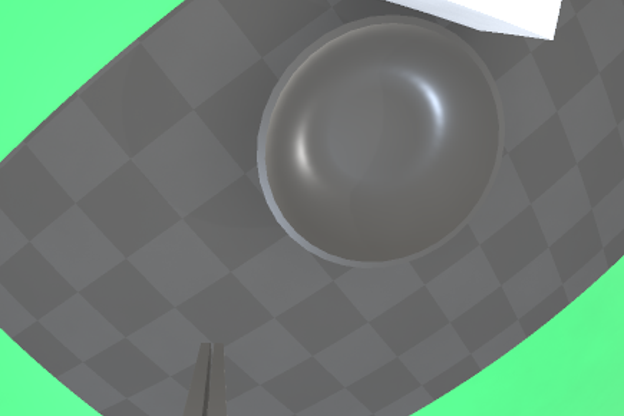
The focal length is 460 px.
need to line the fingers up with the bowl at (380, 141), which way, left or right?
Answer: Right.
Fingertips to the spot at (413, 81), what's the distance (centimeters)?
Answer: Roughly 13.0cm.
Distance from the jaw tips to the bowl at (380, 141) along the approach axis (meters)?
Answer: Roughly 0.077m.
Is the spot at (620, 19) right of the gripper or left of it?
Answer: Right.
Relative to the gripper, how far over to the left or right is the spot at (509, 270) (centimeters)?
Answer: 15.5cm to the right.
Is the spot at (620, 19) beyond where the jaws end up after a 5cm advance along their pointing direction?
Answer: Yes.
